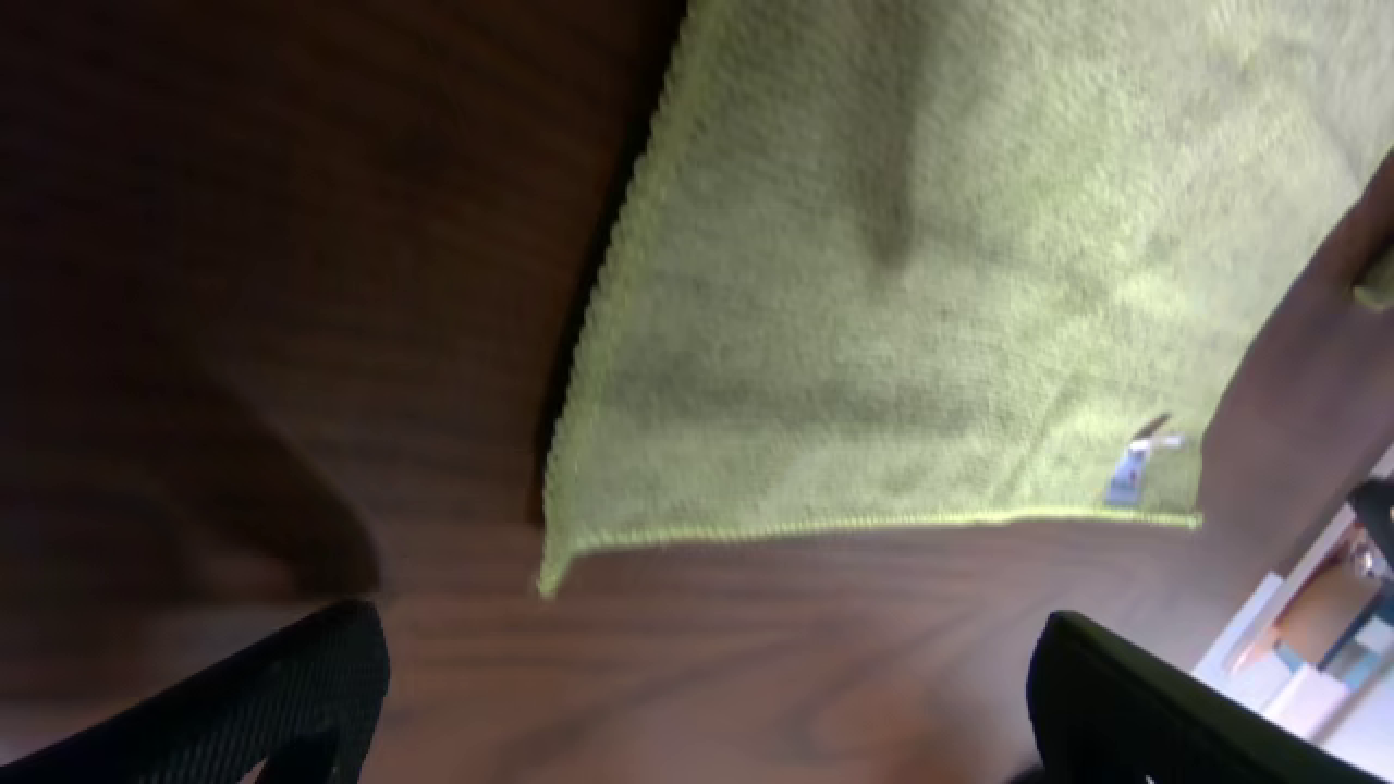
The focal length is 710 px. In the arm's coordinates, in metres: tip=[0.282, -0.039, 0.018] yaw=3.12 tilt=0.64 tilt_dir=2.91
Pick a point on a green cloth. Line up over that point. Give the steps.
Green cloth: at (985, 205)
Spot straight below the gripper: (579, 506)
Offset right in the image ≈ 0.091 m
Offset up in the image ≈ 0.035 m
Image right, in the arm's axes = (cos(yaw), sin(yaw)) = (cos(3.12), sin(3.12)) = (-1.000, 0.022)
Image up, in the arm's axes = (-sin(yaw), cos(yaw)) = (-0.022, -1.000)
Move = offset right × image right + offset up × image up = 0.091 × (-1.000, 0.022) + 0.035 × (-0.022, -1.000) = (-0.092, -0.033) m
Target = tip + move = (0.282, -0.039) + (-0.092, -0.033) = (0.190, -0.072) m
Length of the move = √((-0.092)² + (-0.033)²) = 0.098 m
Lined up to begin with (within 0.02 m)? 0.098 ≥ 0.02, so no
